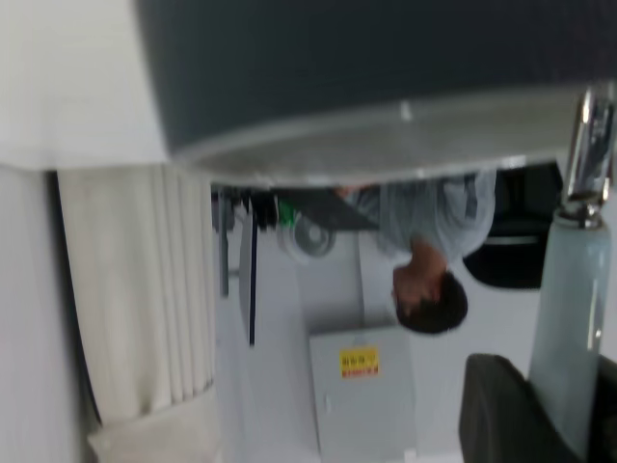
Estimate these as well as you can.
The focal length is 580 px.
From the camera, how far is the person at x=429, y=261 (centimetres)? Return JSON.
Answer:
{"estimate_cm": 187.0}
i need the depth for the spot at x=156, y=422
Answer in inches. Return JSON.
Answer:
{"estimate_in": 30.7}
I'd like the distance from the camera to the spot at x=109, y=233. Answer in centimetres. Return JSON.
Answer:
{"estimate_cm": 71.7}
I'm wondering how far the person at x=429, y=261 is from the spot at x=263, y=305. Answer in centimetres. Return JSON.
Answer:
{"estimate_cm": 130.0}
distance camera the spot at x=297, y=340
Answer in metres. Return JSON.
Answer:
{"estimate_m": 3.015}
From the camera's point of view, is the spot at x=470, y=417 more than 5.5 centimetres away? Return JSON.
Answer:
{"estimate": true}
